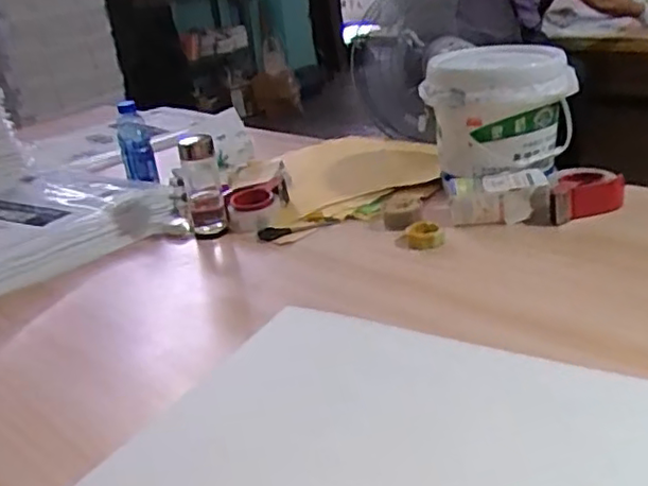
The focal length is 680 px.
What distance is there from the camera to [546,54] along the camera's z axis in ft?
4.024

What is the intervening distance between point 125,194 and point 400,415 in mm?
998

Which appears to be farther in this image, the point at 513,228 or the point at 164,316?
the point at 513,228

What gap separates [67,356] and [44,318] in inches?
5.84

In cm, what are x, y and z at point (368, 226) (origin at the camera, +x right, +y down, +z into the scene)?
(8.4, -3.1, 127.9)

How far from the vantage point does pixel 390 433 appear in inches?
22.52

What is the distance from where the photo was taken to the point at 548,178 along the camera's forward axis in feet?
4.133

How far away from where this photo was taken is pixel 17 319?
3.664 ft

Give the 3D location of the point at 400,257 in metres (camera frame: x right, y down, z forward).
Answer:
(0.129, 0.024, 1.146)

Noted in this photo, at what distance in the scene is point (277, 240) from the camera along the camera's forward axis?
1.254 meters

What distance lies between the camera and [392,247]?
1.189 meters

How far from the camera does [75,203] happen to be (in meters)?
1.385

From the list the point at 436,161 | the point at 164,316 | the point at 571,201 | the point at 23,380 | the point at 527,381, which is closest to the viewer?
the point at 527,381

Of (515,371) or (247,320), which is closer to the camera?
(515,371)

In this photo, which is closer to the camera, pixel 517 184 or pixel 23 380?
pixel 23 380

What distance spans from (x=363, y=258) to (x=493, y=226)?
23.9 centimetres

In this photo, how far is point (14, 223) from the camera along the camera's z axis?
134.2cm

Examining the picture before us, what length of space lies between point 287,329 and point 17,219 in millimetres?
885

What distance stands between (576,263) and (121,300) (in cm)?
72.2

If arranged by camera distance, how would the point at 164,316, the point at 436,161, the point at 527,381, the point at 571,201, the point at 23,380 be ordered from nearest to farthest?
1. the point at 527,381
2. the point at 23,380
3. the point at 164,316
4. the point at 571,201
5. the point at 436,161

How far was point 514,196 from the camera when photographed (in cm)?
120.2

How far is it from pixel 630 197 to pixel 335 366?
32.39 inches

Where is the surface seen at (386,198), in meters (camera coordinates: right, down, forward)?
(0.124, -0.087, 1.344)
